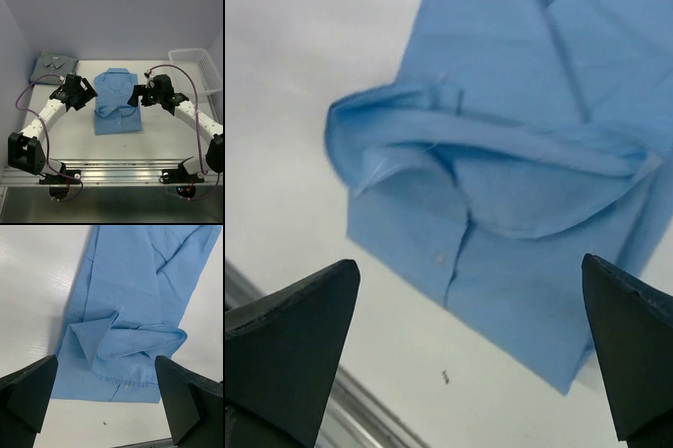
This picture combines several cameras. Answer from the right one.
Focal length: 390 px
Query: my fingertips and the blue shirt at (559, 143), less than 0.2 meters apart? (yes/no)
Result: yes
